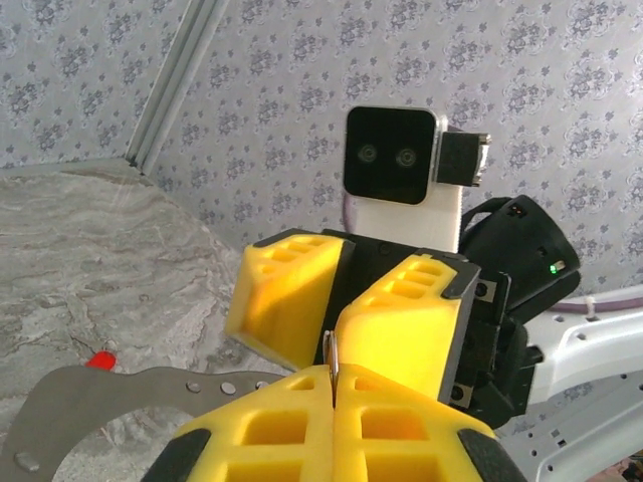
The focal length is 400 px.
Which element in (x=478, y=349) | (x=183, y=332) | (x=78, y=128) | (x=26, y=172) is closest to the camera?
(x=478, y=349)

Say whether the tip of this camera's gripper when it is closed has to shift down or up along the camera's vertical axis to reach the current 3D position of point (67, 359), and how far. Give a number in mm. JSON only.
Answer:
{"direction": "down", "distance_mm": 85}

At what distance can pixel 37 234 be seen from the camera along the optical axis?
1.635 ft

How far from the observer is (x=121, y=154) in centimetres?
79.0

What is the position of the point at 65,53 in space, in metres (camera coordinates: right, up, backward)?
(-0.370, 0.267, -0.553)

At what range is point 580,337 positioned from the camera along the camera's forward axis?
0.288m

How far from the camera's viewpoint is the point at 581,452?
1.244 ft

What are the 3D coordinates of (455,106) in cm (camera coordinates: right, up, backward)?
(21.2, 22.1, -64.5)

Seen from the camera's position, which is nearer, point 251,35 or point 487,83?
point 487,83

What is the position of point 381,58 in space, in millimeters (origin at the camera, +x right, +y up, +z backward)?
(92, 306, -656)

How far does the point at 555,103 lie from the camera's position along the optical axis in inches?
23.76

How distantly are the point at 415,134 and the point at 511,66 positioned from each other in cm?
54.9

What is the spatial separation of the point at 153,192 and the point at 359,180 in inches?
25.15

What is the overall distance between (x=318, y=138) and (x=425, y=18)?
25.8 centimetres

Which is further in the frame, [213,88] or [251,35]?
[213,88]

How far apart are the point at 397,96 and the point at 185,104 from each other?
16.31 inches

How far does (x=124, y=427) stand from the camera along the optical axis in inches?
14.79

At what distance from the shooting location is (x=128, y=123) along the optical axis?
2.461ft

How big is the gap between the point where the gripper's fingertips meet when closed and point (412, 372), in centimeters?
2.7

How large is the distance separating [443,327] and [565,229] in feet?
2.133

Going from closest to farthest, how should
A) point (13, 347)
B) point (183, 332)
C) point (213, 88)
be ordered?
point (13, 347)
point (183, 332)
point (213, 88)

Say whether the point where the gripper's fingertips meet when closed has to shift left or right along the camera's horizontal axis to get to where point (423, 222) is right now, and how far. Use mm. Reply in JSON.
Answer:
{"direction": "right", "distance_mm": 44}

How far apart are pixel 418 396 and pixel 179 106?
2.708ft

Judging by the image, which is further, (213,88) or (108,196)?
(213,88)

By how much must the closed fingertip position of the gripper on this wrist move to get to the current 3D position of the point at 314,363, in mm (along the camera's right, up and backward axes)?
(-6, -15, -70)

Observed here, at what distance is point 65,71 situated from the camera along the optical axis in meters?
0.571

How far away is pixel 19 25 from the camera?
0.481m
